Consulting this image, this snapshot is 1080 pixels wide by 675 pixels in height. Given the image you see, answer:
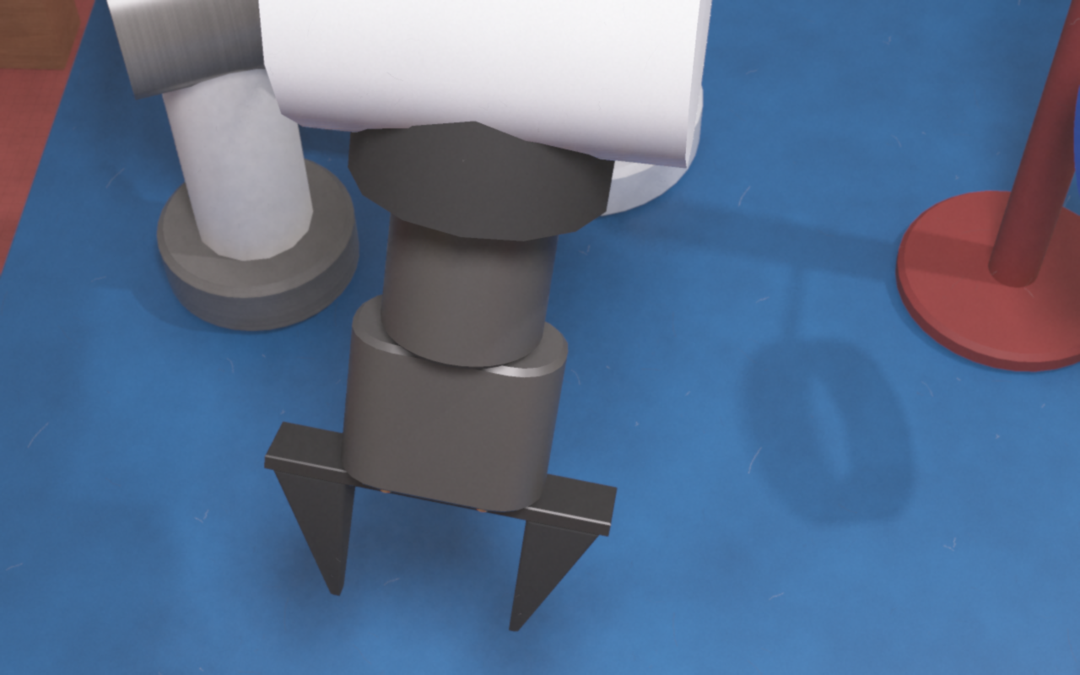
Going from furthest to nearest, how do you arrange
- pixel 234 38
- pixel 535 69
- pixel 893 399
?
pixel 893 399
pixel 234 38
pixel 535 69

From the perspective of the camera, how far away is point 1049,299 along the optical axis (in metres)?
0.834

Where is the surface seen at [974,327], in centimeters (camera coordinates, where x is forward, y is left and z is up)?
(82.3, -22.3, 0.5)

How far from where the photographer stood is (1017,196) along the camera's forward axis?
0.796m

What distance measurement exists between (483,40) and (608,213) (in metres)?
0.467

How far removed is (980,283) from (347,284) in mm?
336

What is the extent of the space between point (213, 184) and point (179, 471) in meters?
0.143

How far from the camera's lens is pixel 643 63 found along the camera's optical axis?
0.420 meters

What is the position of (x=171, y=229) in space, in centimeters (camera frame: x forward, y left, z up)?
(84.3, 19.4, 5.7)

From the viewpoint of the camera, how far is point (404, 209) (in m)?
0.469

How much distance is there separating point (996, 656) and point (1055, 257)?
0.237 m

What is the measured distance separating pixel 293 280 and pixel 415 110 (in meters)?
0.387

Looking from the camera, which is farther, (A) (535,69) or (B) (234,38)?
(B) (234,38)

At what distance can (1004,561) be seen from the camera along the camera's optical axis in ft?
2.469

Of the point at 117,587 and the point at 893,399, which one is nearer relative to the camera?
the point at 117,587

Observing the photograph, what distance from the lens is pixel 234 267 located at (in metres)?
0.826

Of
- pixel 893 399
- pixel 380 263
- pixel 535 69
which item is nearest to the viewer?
pixel 535 69

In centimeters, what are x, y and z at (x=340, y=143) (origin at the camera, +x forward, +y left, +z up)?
(93.2, 11.6, 11.3)

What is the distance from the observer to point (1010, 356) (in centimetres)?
81.3

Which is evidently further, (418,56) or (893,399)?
(893,399)

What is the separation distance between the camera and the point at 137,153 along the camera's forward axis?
0.928 metres

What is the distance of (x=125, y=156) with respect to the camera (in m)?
0.927
